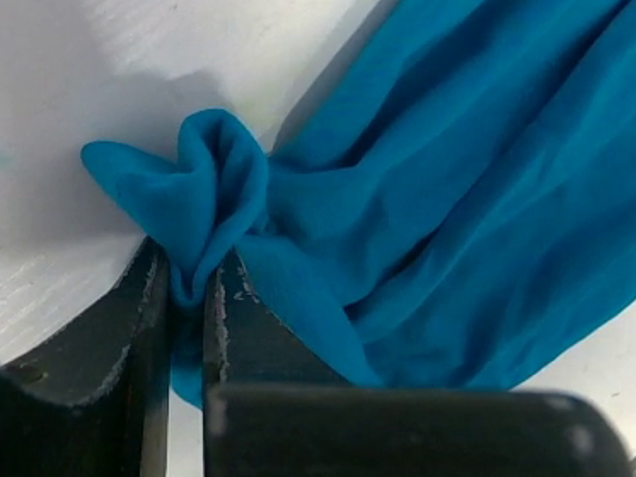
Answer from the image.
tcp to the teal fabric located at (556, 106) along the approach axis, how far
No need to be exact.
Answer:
5 cm more.
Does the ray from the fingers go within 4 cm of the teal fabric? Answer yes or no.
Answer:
No
